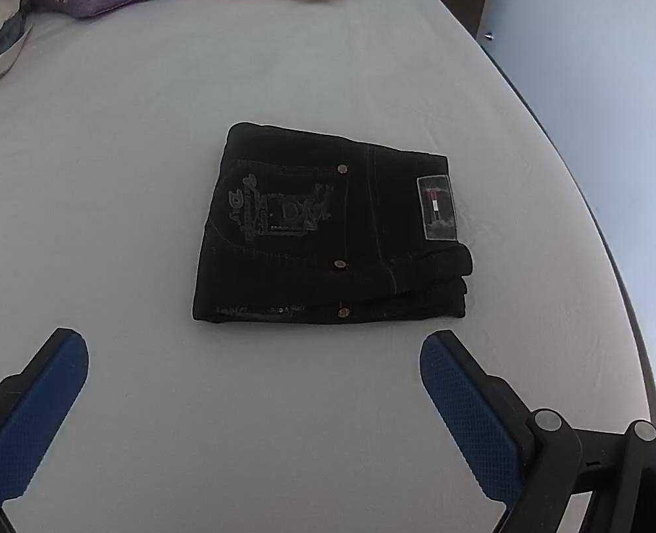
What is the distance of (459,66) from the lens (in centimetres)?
72.5

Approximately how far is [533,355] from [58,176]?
0.587 meters

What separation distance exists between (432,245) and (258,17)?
65.4 centimetres

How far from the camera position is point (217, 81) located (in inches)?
22.24

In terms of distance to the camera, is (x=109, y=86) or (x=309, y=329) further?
(x=109, y=86)

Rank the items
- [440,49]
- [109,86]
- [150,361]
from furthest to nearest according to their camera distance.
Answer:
[440,49] > [109,86] > [150,361]

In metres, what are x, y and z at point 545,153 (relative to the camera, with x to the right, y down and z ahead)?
(0.374, -0.174, 0.589)

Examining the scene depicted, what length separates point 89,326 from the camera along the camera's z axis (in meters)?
0.318

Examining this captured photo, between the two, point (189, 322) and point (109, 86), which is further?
point (109, 86)

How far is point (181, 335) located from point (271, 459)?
0.133 meters

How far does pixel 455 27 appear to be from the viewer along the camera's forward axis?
2.887 feet

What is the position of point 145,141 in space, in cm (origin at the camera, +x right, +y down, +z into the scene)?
(-23.5, -16.2, 46.6)

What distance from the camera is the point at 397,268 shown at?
38.4 centimetres

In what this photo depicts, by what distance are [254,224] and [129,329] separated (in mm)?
159

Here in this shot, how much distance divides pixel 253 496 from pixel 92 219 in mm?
328

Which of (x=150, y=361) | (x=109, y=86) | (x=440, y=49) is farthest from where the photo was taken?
(x=440, y=49)

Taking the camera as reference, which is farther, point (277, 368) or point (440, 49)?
point (440, 49)

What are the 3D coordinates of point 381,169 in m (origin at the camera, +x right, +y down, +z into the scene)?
(0.066, -0.113, 0.464)

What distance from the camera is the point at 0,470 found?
0.056 metres

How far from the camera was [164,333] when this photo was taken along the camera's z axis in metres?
0.331

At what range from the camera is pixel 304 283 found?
0.364 meters

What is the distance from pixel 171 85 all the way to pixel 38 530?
0.607 m

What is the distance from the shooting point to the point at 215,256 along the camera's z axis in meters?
0.360
